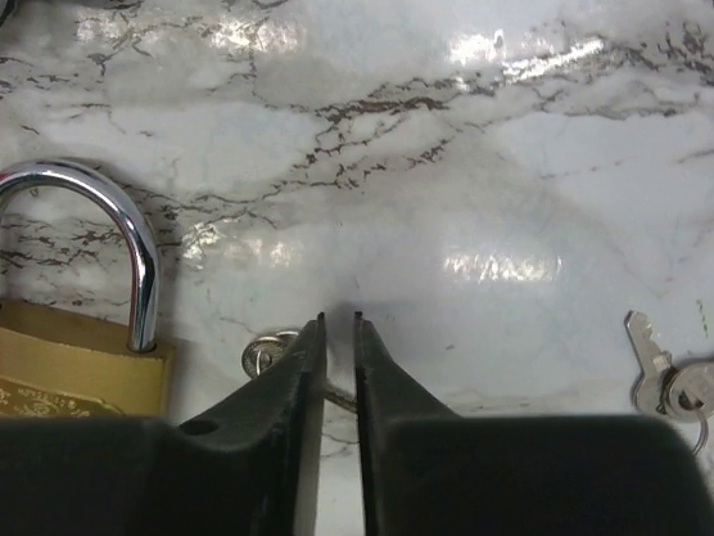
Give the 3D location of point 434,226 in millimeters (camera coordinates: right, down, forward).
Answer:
(22, -12, 143)

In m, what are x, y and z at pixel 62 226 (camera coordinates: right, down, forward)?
(-0.088, -0.012, 0.150)

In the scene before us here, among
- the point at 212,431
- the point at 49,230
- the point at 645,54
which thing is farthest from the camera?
the point at 49,230

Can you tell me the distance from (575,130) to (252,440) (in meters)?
0.11

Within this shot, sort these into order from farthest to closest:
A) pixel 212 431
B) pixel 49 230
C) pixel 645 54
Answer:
pixel 49 230 → pixel 645 54 → pixel 212 431

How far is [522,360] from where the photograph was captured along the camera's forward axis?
15.7cm

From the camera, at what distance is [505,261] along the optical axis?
5.74 inches

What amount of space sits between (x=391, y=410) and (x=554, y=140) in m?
0.09

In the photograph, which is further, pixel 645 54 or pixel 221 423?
pixel 645 54

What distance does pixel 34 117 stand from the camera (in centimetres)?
13.9

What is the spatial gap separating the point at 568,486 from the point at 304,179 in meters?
0.12

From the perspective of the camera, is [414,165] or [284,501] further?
[414,165]

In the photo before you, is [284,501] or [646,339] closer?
[284,501]

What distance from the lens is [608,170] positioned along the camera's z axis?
0.14 meters

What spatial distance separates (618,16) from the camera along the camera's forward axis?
0.12 m

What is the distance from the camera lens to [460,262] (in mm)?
147

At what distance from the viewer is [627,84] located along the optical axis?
0.13m

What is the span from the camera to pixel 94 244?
15.1 cm

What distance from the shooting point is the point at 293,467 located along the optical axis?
0.10 metres

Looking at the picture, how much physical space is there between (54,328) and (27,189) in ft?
0.14

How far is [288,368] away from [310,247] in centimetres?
5.0

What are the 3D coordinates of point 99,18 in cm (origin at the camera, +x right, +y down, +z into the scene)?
(-6.6, -6.4, 12.9)

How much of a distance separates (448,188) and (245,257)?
0.06 meters
